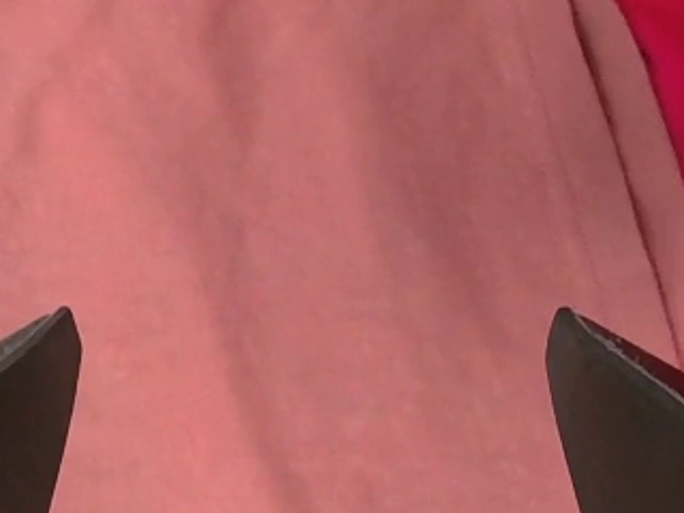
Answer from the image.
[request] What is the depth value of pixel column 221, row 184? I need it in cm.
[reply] 25.3
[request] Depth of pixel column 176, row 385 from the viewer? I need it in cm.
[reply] 25.8
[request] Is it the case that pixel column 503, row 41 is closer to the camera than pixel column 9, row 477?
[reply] No.
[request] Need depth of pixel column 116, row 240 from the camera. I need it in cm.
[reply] 26.2
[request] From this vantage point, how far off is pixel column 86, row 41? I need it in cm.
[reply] 26.1
